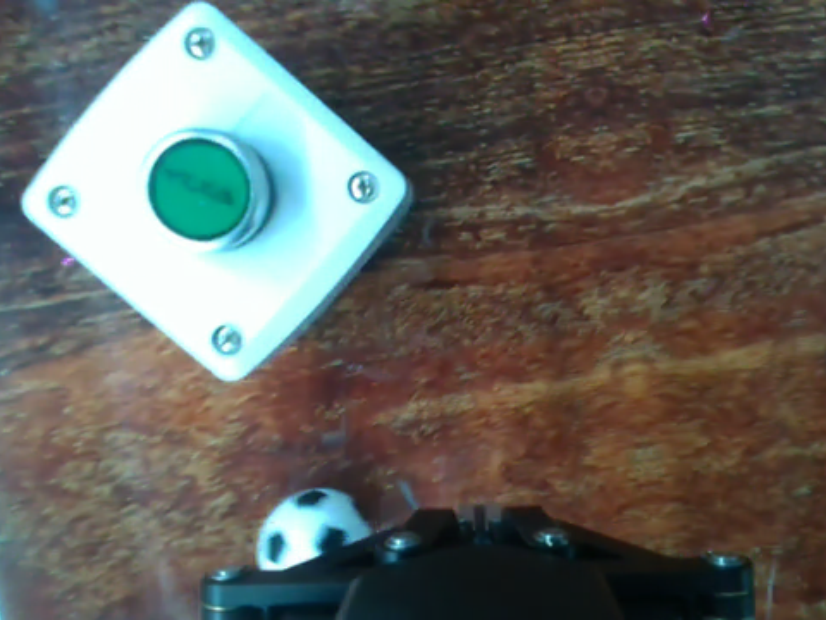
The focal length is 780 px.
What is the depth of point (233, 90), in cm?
19.1
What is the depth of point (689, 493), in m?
0.284
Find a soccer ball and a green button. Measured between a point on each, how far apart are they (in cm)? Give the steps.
Soccer ball: pixel (312, 524), depth ≈ 24.7 cm
Green button: pixel (198, 186), depth ≈ 18.2 cm
Difference across the image ≈ 9.8 cm
Depth difference = 24.7 − 18.2 = 6.5 cm
Total distance = √(difference across the image² + depth difference²) = √(9.8² + 6.5²) = 11.8 cm
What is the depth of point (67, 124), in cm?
26.0
